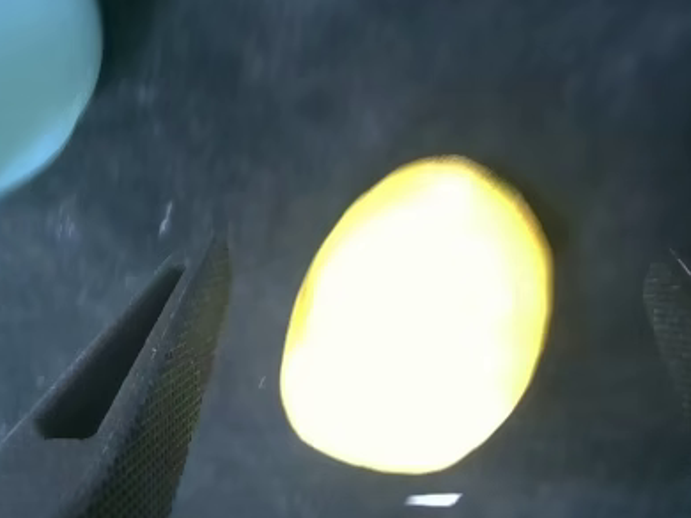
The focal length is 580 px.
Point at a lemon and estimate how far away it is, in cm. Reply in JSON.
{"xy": [417, 327], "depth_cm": 12.5}
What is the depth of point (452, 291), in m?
0.122
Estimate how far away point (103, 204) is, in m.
0.157
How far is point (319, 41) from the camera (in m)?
0.135
